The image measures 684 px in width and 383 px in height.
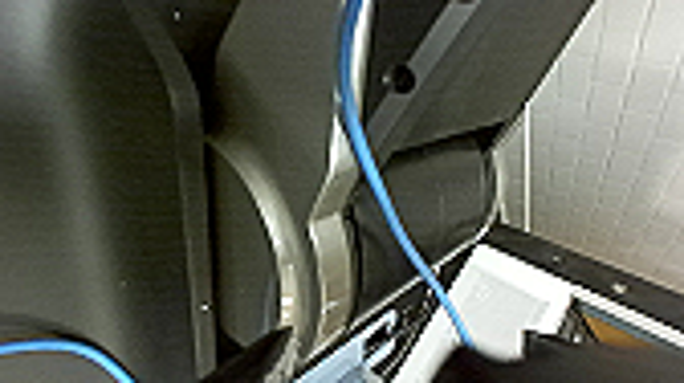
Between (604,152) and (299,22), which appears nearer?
(299,22)

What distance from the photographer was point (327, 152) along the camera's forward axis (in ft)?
0.379

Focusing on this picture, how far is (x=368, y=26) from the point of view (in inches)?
4.36

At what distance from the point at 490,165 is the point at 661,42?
2.825 ft

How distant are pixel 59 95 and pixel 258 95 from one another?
7.7cm

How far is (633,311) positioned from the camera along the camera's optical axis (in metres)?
0.671

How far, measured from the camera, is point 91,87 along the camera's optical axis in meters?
0.138

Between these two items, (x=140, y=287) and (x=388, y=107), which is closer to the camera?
(x=388, y=107)

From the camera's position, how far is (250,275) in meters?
0.150

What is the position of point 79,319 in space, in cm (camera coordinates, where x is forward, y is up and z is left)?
(16.1, -5.2, 11.5)

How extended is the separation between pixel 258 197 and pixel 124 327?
0.338 feet

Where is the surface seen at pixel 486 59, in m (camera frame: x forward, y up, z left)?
(0.126, 0.050, -0.052)

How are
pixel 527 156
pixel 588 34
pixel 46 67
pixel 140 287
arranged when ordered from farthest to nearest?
1. pixel 527 156
2. pixel 588 34
3. pixel 140 287
4. pixel 46 67

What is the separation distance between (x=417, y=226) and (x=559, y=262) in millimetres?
731

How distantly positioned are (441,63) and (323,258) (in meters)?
0.075

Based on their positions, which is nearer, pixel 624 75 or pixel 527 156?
pixel 624 75

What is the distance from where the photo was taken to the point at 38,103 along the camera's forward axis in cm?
13.5

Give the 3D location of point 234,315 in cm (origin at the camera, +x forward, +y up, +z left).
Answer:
(17.1, -5.3, 4.8)

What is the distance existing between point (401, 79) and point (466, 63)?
24 millimetres

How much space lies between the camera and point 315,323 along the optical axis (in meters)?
0.139

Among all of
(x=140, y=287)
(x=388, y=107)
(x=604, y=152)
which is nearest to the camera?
(x=388, y=107)

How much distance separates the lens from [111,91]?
138 millimetres

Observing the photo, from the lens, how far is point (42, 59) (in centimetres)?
13.2
